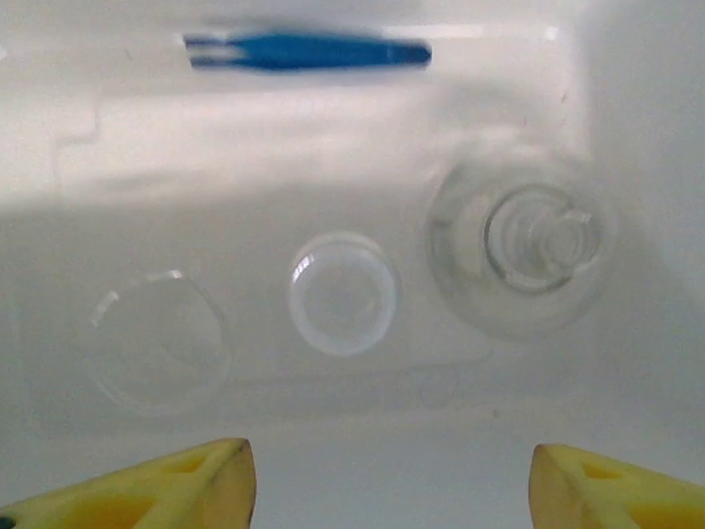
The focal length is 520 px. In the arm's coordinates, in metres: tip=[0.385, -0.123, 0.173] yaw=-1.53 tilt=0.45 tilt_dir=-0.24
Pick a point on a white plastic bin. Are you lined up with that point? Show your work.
White plastic bin: at (121, 172)
Going straight down, the gripper lands at: (348, 338)
Offset right in the image: about -0.103 m
Offset up in the image: about 0.077 m
Image right, in the arm's axes = (cos(yaw), sin(yaw)) = (cos(-1.53), sin(-1.53)) = (0.041, -0.999)
Image up, in the arm's axes = (-sin(yaw), cos(yaw)) = (0.999, 0.041)
Move = offset right * image right + offset up * image up = -0.103 * (0.041, -0.999) + 0.077 * (0.999, 0.041) = (0.073, 0.106) m
New position = tip + move = (0.385, -0.123) + (0.073, 0.106) = (0.458, -0.017) m
Length of the move = sqrt(0.073^2 + 0.106^2) = 0.129 m
Lined up (within 0.02 m)? 0.129 >= 0.02, so no
